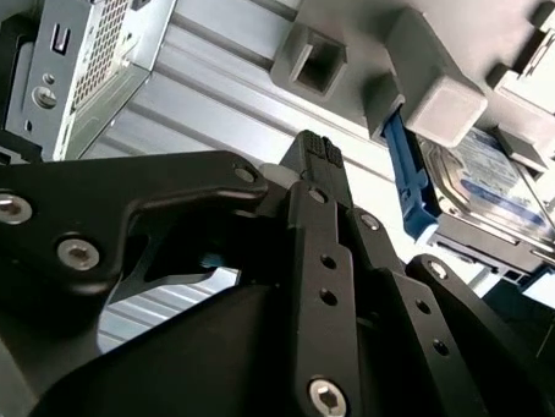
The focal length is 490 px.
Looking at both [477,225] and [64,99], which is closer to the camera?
[64,99]

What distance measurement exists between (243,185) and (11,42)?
13.2 cm

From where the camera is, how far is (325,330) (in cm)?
7.7

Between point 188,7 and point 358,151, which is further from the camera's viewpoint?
point 358,151

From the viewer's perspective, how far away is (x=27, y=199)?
0.08m

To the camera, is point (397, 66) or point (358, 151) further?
point (358, 151)

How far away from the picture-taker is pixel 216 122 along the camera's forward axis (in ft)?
1.26

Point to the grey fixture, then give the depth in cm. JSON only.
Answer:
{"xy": [432, 51], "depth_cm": 24.0}

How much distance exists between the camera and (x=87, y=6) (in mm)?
171

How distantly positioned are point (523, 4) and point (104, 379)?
0.35m

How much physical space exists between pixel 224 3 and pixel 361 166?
6.52 inches

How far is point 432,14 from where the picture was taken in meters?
0.32

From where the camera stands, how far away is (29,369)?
6.5cm

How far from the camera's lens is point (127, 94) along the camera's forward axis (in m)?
0.32

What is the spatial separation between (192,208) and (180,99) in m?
0.29

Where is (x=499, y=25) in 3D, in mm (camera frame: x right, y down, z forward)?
(150, -124, 320)

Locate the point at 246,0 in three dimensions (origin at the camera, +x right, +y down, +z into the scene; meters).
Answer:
(-0.021, -0.143, 0.329)

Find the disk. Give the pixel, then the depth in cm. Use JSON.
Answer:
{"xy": [489, 190], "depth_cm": 27.3}

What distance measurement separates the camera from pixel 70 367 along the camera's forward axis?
0.07 m
